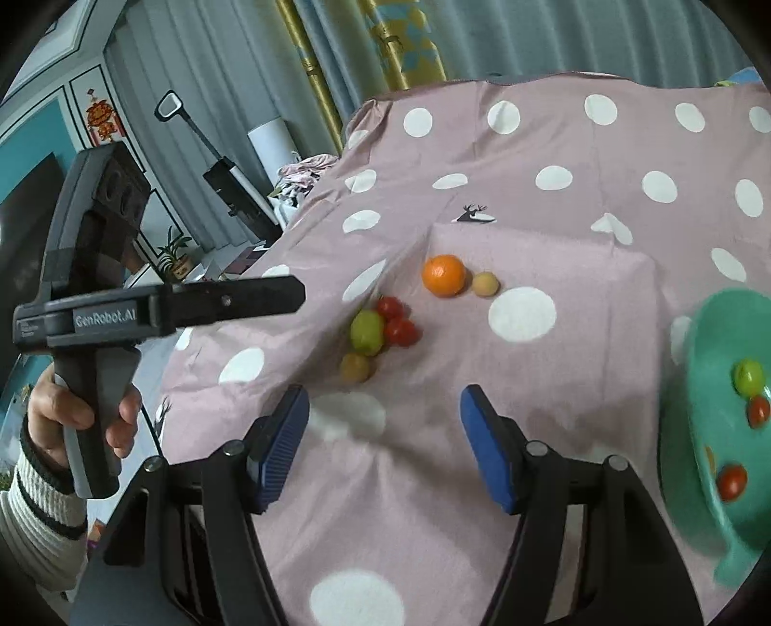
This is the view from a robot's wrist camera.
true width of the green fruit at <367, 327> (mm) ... 32
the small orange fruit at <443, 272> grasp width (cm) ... 5
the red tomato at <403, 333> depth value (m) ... 0.27
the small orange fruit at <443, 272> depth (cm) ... 29
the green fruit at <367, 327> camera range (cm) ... 28
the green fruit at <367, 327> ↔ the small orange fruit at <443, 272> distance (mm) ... 94
